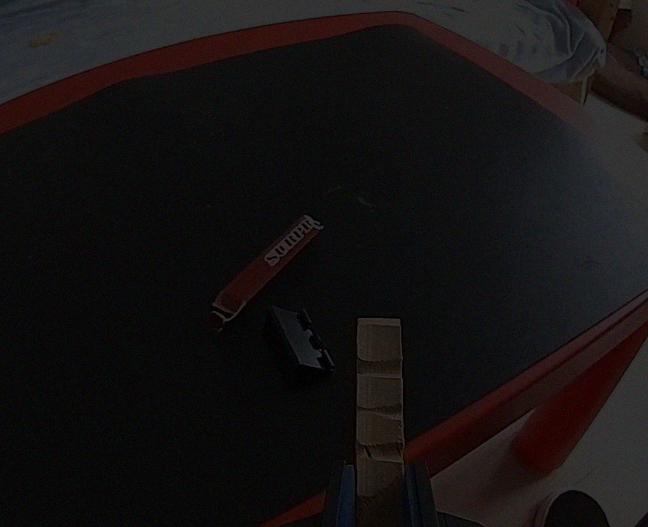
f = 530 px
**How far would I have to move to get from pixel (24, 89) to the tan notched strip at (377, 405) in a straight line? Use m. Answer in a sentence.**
I get 0.748 metres.

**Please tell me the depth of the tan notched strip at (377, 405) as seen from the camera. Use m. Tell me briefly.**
Somewhere near 0.128 metres.

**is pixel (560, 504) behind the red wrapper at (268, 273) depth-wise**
Yes.

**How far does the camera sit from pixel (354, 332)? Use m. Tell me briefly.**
0.282 metres or so.

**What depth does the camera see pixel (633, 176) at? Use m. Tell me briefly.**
0.414 metres, roughly.

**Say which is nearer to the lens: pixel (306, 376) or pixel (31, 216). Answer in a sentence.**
It looks like pixel (306, 376) is nearer.

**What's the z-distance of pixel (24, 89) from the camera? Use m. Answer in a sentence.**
Pixel (24, 89) sits about 0.650 metres away.

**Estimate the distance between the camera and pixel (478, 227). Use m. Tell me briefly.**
About 0.348 metres from the camera.

